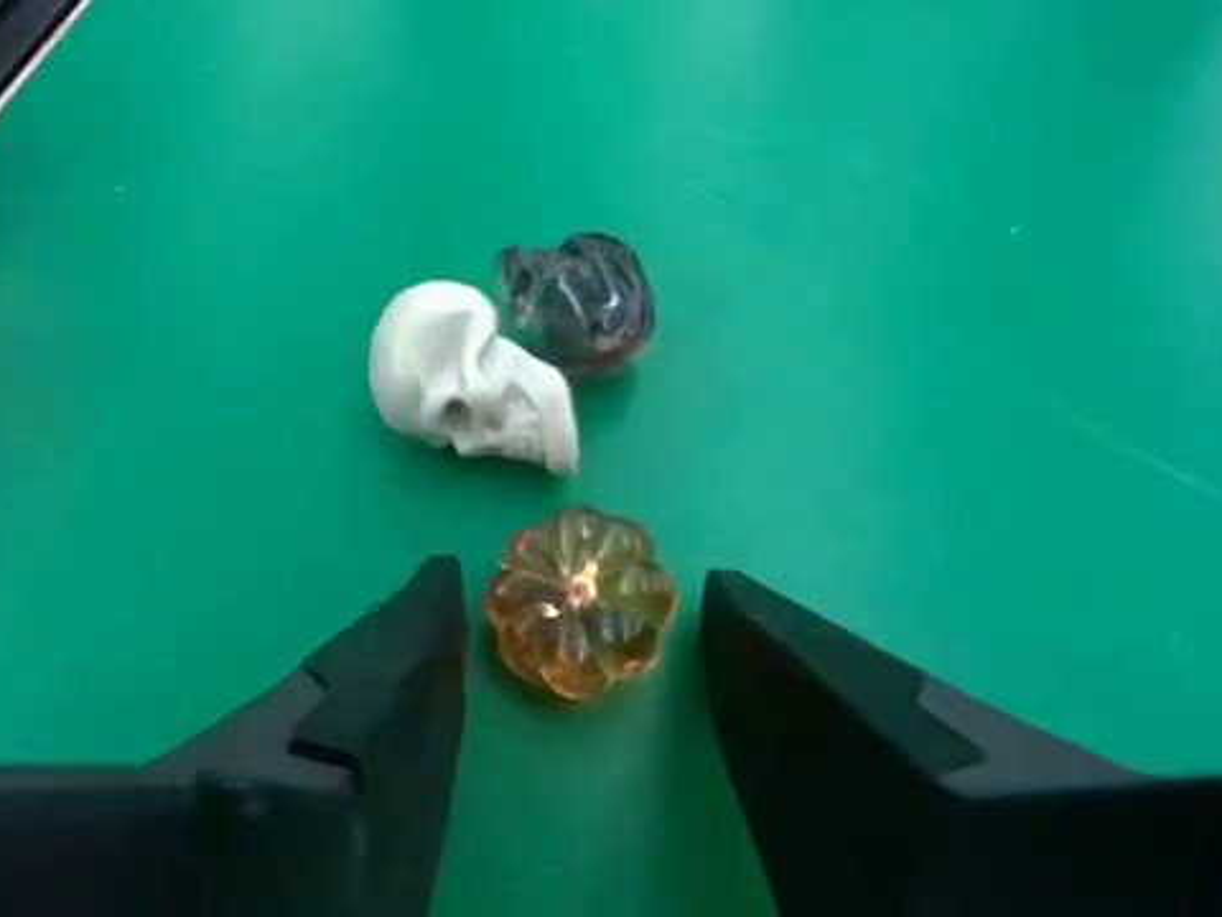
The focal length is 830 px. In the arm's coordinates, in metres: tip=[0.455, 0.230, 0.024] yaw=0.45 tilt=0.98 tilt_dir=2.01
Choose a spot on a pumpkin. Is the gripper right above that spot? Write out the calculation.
Pumpkin: at (581, 604)
Going straight down, the gripper lands at: (591, 603)
Error right in the picture ~ -0.002 m
Error up in the picture ~ -0.002 m
Picture right, in the arm's axes = (cos(yaw), sin(yaw)) = (cos(0.45), sin(0.45)) = (0.900, 0.435)
Picture up, in the arm's axes = (-sin(yaw), cos(yaw)) = (-0.435, 0.900)
Move = error right * picture right + error up * picture up = -0.002 * (0.900, 0.435) + (-0.002) * (-0.435, 0.900) = (-0.001, -0.003) m
New position = tip + move = (0.455, 0.230) + (-0.001, -0.003) = (0.454, 0.227) m
Length of the move = sqrt((-0.001)**2 + (-0.003)**2) = 0.003 m
Lined up (within 0.02 m)? 0.003 < 0.02, so yes
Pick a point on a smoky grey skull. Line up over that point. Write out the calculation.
Smoky grey skull: at (576, 291)
Going straight down, the gripper lands at: (591, 603)
Error right in the picture ~ -0.002 m
Error up in the picture ~ 0.039 m
Picture right, in the arm's axes = (cos(yaw), sin(yaw)) = (cos(0.45), sin(0.45)) = (0.900, 0.435)
Picture up, in the arm's axes = (-sin(yaw), cos(yaw)) = (-0.435, 0.900)
Move = error right * picture right + error up * picture up = -0.002 * (0.900, 0.435) + 0.039 * (-0.435, 0.900) = (-0.019, 0.034) m
New position = tip + move = (0.455, 0.230) + (-0.019, 0.034) = (0.436, 0.264) m
Length of the move = sqrt((-0.019)**2 + 0.034**2) = 0.039 m
Lined up to begin with (within 0.02 m)? 0.039 >= 0.02, so no
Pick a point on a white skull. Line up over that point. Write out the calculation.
White skull: at (462, 378)
Going straight down, the gripper lands at: (591, 603)
Error right in the picture ~ -0.017 m
Error up in the picture ~ 0.026 m
Picture right, in the arm's axes = (cos(yaw), sin(yaw)) = (cos(0.45), sin(0.45)) = (0.900, 0.435)
Picture up, in the arm's axes = (-sin(yaw), cos(yaw)) = (-0.435, 0.900)
Move = error right * picture right + error up * picture up = -0.017 * (0.900, 0.435) + 0.026 * (-0.435, 0.900) = (-0.027, 0.016) m
New position = tip + move = (0.455, 0.230) + (-0.027, 0.016) = (0.428, 0.246) m
Length of the move = sqrt((-0.027)**2 + 0.016**2) = 0.031 m
Lined up to begin with (within 0.02 m)? 0.031 >= 0.02, so no
